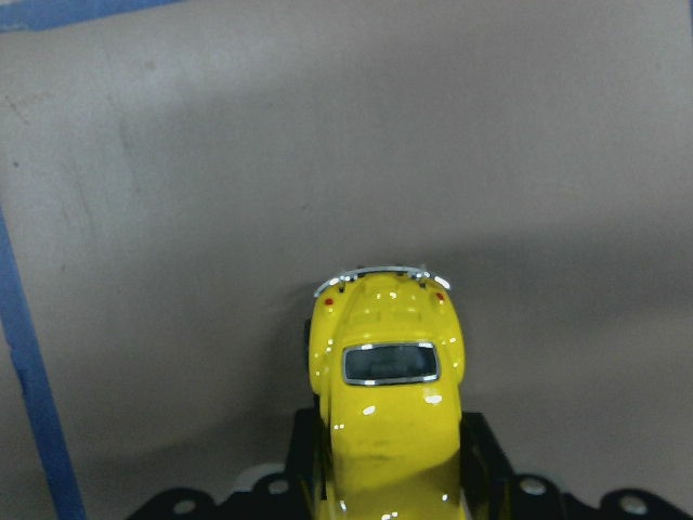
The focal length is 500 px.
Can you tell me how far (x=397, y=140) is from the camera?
6.77 inches

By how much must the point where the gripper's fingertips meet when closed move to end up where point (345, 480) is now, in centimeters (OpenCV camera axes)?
(-1.3, -0.2, -3.2)

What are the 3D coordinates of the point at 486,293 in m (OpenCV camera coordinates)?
(0.049, 0.012, 0.180)

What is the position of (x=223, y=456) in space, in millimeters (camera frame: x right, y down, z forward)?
(-47, 73, 184)

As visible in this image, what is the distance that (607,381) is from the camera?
0.19 metres

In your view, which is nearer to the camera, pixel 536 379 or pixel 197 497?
pixel 197 497

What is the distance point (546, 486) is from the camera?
4.30 inches

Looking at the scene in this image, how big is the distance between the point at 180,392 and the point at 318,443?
0.07 m

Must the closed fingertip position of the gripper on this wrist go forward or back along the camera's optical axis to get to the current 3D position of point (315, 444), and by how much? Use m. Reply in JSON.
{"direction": "back", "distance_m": 0.032}

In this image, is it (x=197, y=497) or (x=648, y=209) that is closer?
(x=197, y=497)

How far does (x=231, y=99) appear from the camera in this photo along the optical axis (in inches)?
6.64

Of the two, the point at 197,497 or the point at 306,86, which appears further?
the point at 306,86

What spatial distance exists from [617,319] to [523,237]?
4.7cm

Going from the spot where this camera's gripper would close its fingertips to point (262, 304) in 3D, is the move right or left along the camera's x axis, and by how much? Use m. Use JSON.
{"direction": "left", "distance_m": 0.043}

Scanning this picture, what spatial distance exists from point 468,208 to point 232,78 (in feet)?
0.30

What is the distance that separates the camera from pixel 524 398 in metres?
0.18

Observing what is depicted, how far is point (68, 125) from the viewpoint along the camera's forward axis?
0.551 ft

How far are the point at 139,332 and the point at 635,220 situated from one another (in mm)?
181

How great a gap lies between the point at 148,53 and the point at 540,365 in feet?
0.57

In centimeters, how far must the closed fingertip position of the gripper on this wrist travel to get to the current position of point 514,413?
5.5

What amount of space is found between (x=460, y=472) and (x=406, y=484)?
0.052 feet

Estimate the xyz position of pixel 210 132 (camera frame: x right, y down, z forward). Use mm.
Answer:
(-48, -43, 170)

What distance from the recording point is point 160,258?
0.573 feet

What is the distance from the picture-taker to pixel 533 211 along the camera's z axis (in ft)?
0.58

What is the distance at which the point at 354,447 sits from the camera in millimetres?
128
